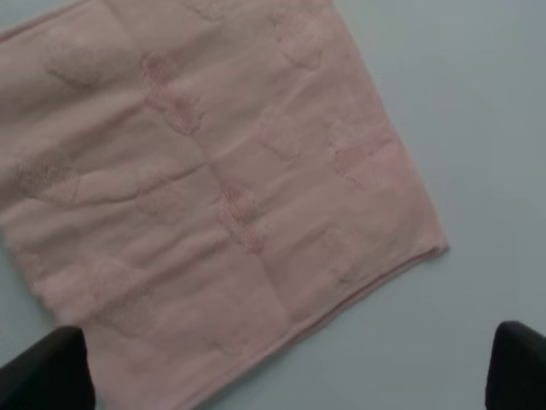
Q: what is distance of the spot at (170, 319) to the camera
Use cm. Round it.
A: 31
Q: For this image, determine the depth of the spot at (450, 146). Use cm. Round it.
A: 36
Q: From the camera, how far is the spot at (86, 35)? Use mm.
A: 297
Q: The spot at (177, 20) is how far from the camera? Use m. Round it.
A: 0.31
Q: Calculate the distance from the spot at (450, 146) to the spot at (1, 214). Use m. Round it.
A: 0.28
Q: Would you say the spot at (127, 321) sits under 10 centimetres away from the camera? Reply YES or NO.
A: NO
